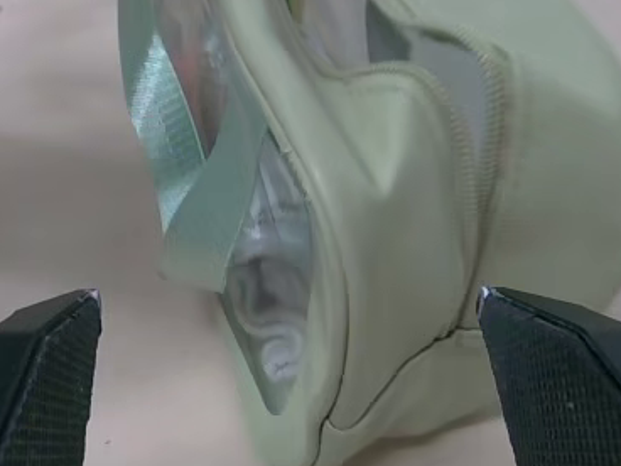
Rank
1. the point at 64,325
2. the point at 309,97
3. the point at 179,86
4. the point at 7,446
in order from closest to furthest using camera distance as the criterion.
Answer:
the point at 7,446 < the point at 64,325 < the point at 309,97 < the point at 179,86

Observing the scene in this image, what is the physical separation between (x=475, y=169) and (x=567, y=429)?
0.068 meters

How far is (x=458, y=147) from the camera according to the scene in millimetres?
138

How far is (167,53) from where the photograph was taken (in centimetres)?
20.7

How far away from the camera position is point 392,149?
13.8 cm

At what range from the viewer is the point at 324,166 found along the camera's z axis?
0.135 meters

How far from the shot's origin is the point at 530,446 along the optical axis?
0.092 metres

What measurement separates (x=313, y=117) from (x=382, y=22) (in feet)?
0.099

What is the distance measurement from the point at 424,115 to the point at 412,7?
0.091ft

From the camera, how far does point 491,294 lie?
0.106 meters

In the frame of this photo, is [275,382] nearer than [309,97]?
No

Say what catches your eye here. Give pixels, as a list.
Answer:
- pouch [421,174]

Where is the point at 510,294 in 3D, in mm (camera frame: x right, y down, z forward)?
(29, 9, 102)

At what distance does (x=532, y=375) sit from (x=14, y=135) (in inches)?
11.60

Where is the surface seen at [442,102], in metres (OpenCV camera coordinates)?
(0.026, -0.026, 0.135)

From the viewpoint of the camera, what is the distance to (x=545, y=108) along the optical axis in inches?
5.62

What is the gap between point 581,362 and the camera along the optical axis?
3.13 inches

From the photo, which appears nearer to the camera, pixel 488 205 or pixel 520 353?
pixel 520 353
